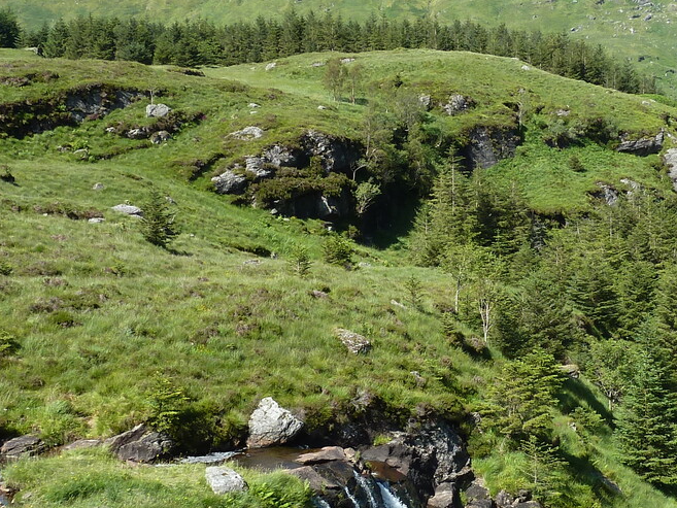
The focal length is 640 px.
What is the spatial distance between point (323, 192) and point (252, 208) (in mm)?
7965

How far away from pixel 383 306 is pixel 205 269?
944 cm

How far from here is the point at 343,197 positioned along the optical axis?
7190cm

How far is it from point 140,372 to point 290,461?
19.3ft

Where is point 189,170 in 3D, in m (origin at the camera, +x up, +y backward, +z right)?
(7.83, -68.69, -13.64)

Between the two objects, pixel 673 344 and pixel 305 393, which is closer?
pixel 305 393

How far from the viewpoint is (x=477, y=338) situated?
30834 mm

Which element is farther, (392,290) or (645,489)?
(392,290)

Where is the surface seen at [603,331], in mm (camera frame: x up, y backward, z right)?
(-6769, -51972, 23131)

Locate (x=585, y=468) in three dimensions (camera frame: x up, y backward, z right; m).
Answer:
(-8.90, -24.47, 10.26)

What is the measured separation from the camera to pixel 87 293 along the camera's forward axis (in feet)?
91.4

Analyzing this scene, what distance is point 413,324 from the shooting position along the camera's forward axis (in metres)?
30.2

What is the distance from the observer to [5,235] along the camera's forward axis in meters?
36.3

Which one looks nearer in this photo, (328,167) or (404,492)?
(404,492)

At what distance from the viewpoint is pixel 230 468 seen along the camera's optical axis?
651 inches

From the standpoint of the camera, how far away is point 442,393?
25.2m

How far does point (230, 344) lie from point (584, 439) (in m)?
15.8

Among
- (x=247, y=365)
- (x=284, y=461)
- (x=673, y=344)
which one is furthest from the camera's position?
(x=673, y=344)

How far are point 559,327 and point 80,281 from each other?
26.7 metres

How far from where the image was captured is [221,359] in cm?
2359

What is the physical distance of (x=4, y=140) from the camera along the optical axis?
67.0 metres

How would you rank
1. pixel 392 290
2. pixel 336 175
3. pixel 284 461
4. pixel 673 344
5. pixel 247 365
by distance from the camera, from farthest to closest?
pixel 336 175
pixel 673 344
pixel 392 290
pixel 247 365
pixel 284 461

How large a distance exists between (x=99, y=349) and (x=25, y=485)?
8573 millimetres
